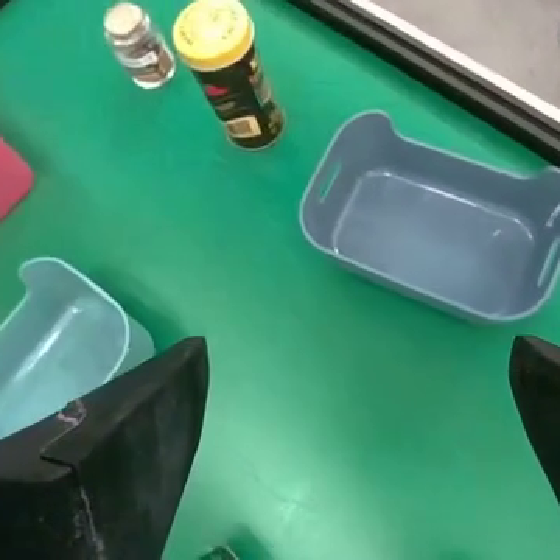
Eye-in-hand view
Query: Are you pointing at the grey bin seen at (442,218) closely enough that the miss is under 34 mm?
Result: nope
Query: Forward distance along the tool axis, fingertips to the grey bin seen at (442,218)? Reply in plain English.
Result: The approach depth from the fingertips to the grey bin seen at (442,218) is about 257 mm.
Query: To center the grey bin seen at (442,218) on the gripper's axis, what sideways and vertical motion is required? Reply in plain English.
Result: In the end effector's frame, pointing the fingers straight at the grey bin seen at (442,218) calls for a shift of 73 mm right and 31 mm down.
